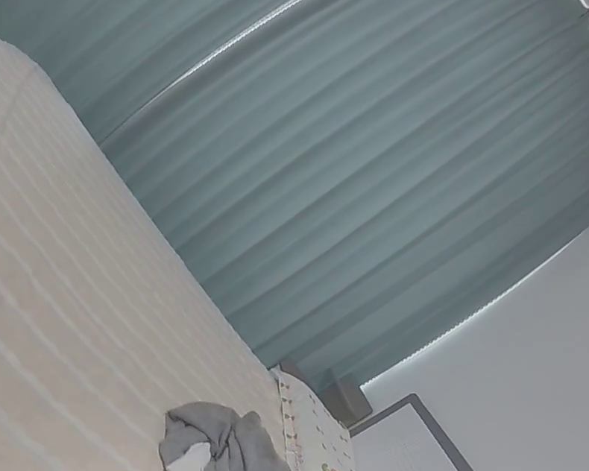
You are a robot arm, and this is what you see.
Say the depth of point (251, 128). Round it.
166 centimeters.
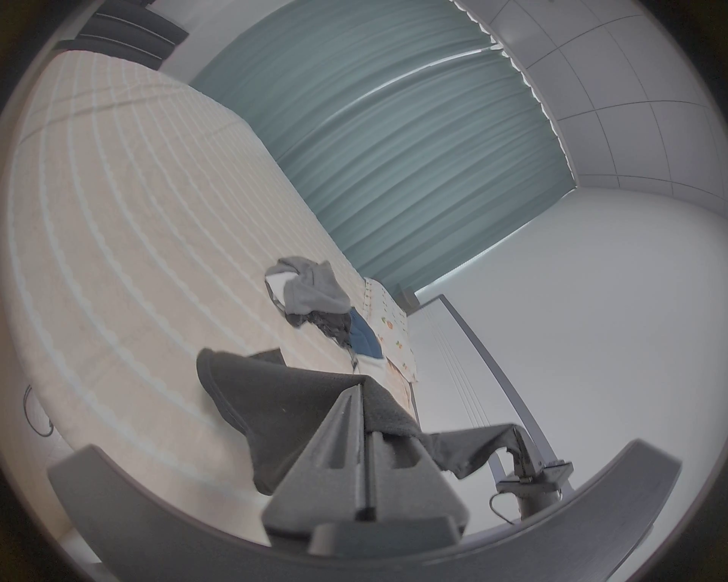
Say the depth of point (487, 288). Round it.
123 centimeters.
